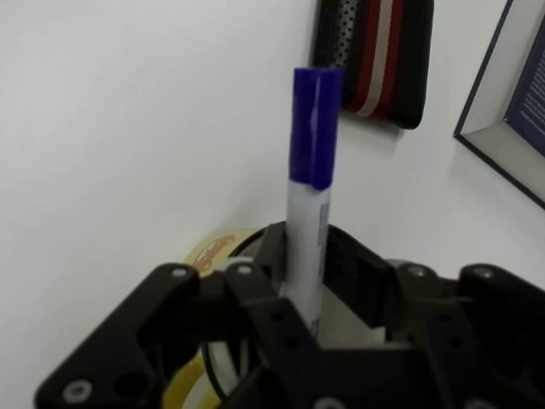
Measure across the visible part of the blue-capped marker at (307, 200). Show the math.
True size ~ 1.4 cm
Edges: (287, 199), (329, 202)
Size in pixels = sqrt((329 - 287)**2 + (202 - 199)**2) = 42 px
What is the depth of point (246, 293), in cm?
11.1
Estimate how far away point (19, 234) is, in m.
0.230
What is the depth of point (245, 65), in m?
0.283
